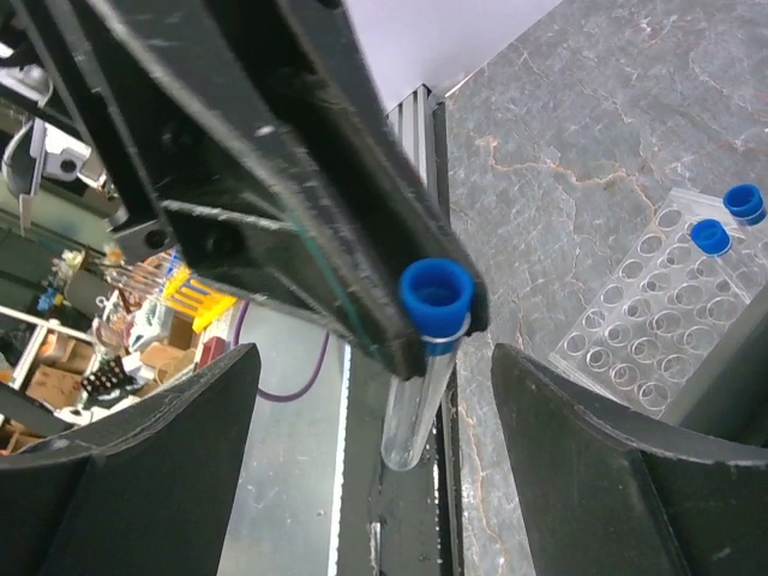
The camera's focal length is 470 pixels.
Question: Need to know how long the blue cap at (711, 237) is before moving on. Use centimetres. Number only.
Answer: 1.8

